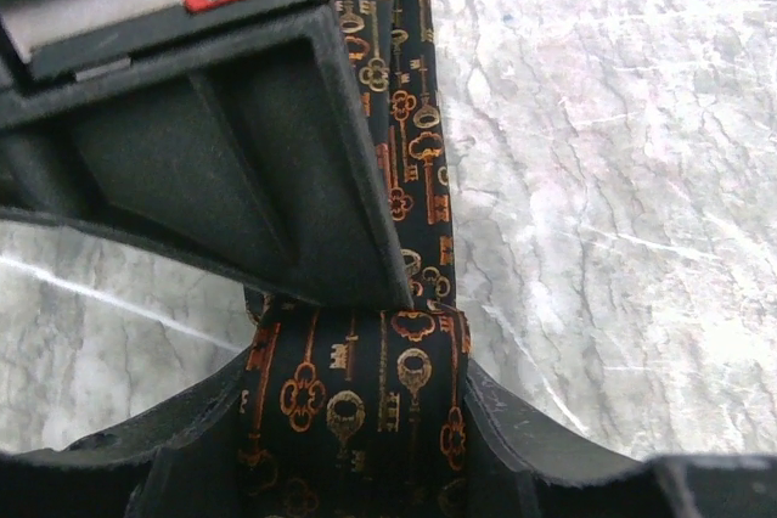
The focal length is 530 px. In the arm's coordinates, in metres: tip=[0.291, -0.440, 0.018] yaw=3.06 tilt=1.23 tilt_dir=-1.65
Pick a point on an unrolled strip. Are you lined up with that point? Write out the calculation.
Unrolled strip: at (422, 140)
Where the gripper would land, going straight down: (364, 350)
Gap right in the image ≈ 0.017 m
Gap up in the image ≈ 0.064 m
Image right, in the arm's axes = (cos(yaw), sin(yaw)) = (cos(3.06), sin(3.06)) = (-0.997, 0.082)
Image up, in the arm's axes = (-sin(yaw), cos(yaw)) = (-0.082, -0.997)
Move = gap right × image right + gap up × image up = 0.017 × (-0.997, 0.082) + 0.064 × (-0.082, -0.997) = (-0.022, -0.062) m
Goal = tip + move = (0.291, -0.440) + (-0.022, -0.062) = (0.269, -0.502) m
Distance to move = √((-0.022)² + (-0.062)²) = 0.066 m
Lined up (within 0.02 m)? 0.066 ≥ 0.02, so no
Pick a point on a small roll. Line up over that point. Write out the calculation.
Small roll: at (353, 432)
Where the gripper would land, going straight down: (364, 350)
Gap right in the image ≈ 0.000 m
Gap up in the image ≈ -0.025 m
Image right, in the arm's axes = (cos(yaw), sin(yaw)) = (cos(3.06), sin(3.06)) = (-0.997, 0.082)
Image up, in the arm's axes = (-sin(yaw), cos(yaw)) = (-0.082, -0.997)
Move = gap right × image right + gap up × image up = 0.000 × (-0.997, 0.082) + (-0.025) × (-0.082, -0.997) = (0.002, 0.025) m
Goal = tip + move = (0.291, -0.440) + (0.002, 0.025) = (0.293, -0.415) m
Distance to move = √(0.002² + 0.025²) = 0.025 m
Already lined up (within 0.02 m)? 0.025 ≥ 0.02, so no
